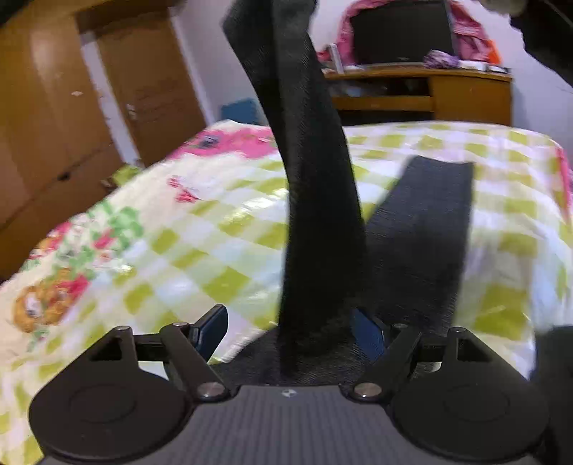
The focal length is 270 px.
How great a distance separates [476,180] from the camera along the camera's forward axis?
390mm

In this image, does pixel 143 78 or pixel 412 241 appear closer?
pixel 412 241

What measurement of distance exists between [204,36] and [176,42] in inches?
16.75

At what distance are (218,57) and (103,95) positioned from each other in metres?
1.243

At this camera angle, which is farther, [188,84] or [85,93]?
[188,84]

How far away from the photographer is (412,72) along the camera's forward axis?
90.5cm

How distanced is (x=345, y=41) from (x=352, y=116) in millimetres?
619

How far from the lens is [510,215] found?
0.954ft

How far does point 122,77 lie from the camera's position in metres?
1.901

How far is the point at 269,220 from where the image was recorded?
46.3 cm

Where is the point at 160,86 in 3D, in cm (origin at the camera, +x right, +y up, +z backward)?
(-138.4, 177.0, -225.9)

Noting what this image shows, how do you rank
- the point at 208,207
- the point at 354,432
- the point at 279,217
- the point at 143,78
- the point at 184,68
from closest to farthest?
1. the point at 354,432
2. the point at 279,217
3. the point at 208,207
4. the point at 143,78
5. the point at 184,68

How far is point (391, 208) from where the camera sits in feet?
1.305

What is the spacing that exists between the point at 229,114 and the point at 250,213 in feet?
8.259

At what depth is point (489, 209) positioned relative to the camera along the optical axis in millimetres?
321

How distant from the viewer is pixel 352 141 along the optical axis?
70.6 cm

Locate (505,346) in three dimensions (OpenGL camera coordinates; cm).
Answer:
(20.6, -9.2, -17.7)

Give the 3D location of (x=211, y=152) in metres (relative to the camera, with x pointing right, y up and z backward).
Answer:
(-0.307, 0.382, -0.984)

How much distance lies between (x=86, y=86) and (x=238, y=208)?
6.883 feet

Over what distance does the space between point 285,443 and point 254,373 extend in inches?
7.88

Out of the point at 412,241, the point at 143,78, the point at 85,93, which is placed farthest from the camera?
the point at 143,78

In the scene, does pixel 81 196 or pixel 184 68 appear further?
pixel 184 68

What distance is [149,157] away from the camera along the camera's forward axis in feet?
8.019
